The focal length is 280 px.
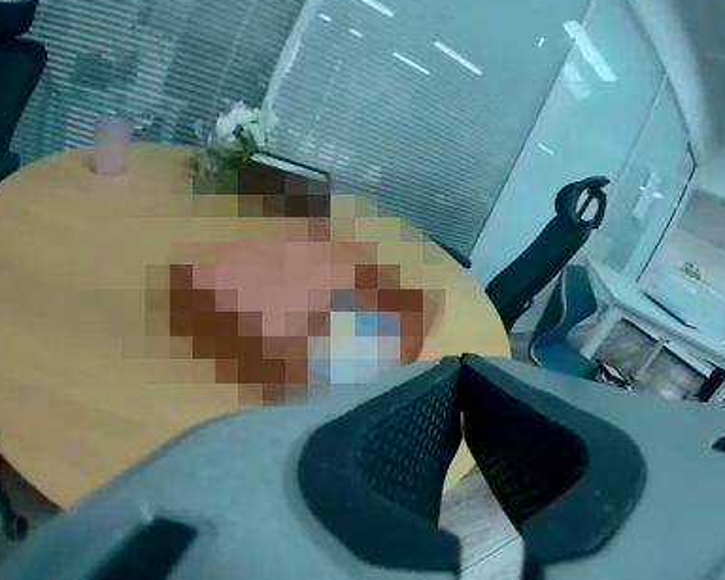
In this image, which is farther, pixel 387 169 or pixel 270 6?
pixel 387 169

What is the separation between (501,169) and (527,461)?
1366 mm

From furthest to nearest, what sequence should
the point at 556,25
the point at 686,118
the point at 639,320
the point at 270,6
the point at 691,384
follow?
the point at 691,384 > the point at 686,118 > the point at 639,320 > the point at 556,25 > the point at 270,6

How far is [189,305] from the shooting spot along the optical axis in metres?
0.28

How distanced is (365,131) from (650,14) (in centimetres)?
204.5

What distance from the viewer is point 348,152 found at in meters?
0.98

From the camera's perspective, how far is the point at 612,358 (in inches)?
79.23

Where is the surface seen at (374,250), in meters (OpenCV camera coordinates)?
(0.026, -0.090, 0.663)

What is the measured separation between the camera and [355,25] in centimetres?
70.5

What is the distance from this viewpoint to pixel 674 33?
0.67m

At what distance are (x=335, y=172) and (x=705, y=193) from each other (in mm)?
4265

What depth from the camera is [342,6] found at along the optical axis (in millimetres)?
661

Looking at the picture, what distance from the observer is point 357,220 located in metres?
0.80

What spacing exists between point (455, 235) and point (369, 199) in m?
0.48

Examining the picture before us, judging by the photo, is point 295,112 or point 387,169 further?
point 387,169

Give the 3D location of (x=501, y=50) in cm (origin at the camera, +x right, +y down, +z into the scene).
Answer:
(51.3, -96.4, 79.2)

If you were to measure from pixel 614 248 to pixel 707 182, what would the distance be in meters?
1.95

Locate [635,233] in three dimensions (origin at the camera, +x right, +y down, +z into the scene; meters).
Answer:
(2.527, -0.402, 1.867)

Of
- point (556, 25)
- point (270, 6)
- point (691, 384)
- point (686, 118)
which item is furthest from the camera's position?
point (691, 384)

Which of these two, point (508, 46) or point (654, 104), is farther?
point (654, 104)

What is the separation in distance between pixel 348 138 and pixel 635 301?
1601 mm

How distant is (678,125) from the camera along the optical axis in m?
1.23

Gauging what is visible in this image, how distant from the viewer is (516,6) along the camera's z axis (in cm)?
67.3
